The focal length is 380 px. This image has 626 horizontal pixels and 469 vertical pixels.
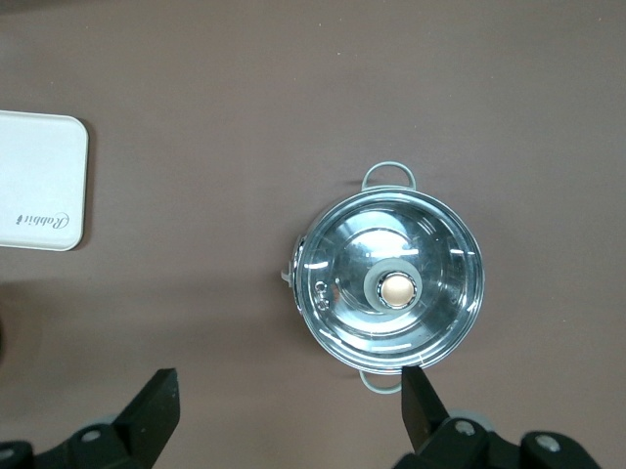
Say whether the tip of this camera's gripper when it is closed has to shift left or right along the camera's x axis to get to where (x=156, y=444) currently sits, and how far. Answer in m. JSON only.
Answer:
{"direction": "left", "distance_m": 0.043}

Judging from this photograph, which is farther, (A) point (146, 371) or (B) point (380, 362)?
(A) point (146, 371)

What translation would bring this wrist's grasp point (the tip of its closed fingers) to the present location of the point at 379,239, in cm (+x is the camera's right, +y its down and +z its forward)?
(10.9, -5.4, 42.0)

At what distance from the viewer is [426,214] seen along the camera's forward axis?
0.49m

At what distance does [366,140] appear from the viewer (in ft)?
1.98

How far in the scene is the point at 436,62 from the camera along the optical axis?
596 millimetres

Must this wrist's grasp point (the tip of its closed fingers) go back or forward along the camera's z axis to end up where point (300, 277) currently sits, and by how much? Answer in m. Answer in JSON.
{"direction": "forward", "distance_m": 0.333}

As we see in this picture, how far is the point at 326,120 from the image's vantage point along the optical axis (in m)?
0.60

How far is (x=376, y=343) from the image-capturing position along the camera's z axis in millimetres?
549

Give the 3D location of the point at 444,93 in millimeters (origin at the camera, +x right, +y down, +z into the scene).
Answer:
(205, -227, 598)

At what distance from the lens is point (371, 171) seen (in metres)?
0.55

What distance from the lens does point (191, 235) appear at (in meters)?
0.62

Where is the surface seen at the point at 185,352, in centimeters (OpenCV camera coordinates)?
(-21.6, 19.4, 62.7)

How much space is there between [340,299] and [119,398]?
0.41 meters

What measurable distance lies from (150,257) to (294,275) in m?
0.27

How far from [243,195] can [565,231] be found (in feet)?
1.72

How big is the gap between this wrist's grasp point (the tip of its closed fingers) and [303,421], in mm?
530

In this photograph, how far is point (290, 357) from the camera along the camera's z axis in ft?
2.05

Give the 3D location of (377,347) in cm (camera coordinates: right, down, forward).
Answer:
(8.8, 15.9, 53.8)

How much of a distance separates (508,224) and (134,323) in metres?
0.63

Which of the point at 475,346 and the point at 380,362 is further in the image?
the point at 475,346

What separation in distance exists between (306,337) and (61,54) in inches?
23.98

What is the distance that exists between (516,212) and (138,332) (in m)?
0.65

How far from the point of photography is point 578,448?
94 millimetres
